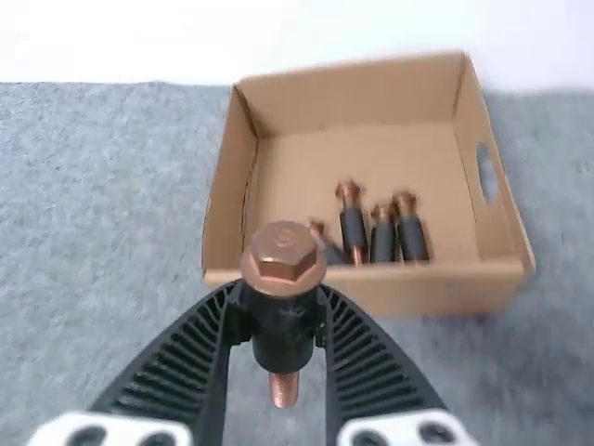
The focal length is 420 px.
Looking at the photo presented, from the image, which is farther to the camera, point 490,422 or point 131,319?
point 131,319

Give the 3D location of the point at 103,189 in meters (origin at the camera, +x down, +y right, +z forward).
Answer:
(-0.033, -0.193, 0.401)

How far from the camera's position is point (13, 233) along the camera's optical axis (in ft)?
1.27

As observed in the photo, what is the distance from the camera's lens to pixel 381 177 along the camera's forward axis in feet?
1.17

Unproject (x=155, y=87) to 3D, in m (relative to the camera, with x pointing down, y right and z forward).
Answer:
(-0.153, -0.170, 0.475)

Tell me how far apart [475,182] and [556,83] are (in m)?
0.14

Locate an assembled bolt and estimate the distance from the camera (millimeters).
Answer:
(282, 279), 111 millimeters

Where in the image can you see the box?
(361, 80)

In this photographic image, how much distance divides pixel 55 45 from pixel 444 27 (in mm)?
412

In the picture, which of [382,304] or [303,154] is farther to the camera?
[303,154]

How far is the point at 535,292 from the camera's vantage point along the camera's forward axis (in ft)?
0.94

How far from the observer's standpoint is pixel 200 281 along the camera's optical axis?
1.088 feet

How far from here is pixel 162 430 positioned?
7.5 centimetres

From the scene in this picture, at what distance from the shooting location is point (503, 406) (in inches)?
10.00

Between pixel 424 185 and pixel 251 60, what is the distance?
22.2cm

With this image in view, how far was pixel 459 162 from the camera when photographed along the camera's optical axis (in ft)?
1.16

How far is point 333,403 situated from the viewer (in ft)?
0.28

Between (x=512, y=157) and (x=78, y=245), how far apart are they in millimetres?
379

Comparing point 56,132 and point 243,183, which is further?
point 56,132
